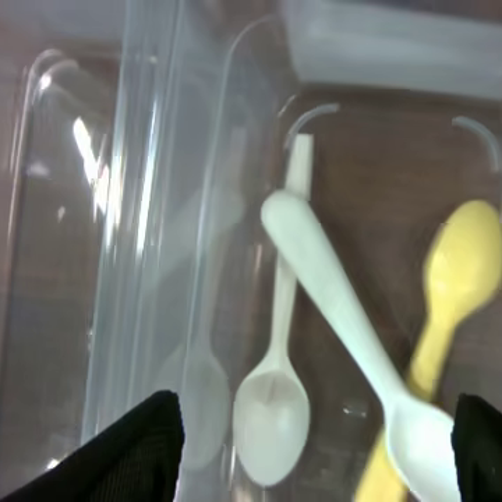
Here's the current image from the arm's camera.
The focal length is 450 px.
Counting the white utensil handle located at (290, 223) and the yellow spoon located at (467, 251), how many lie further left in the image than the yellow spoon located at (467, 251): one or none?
one
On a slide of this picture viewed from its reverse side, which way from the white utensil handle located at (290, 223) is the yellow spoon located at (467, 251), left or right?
left
